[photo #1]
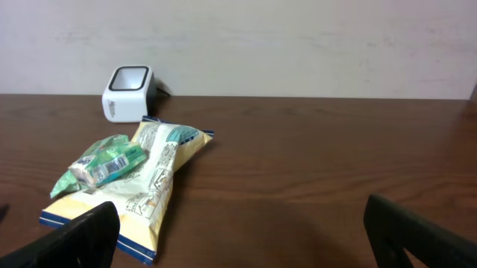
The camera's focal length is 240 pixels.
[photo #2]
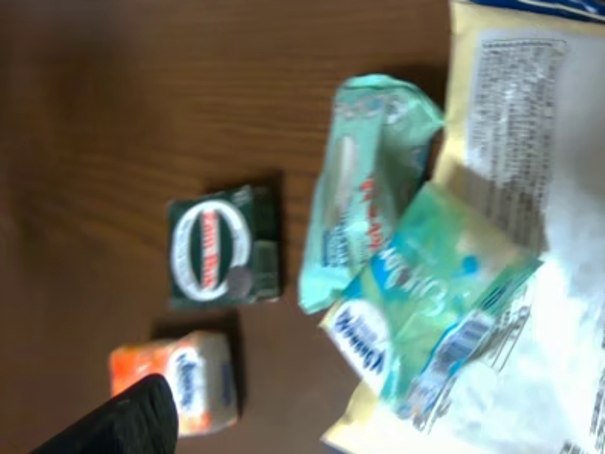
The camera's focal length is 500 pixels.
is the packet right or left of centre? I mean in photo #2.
Right
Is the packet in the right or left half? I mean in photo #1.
Left
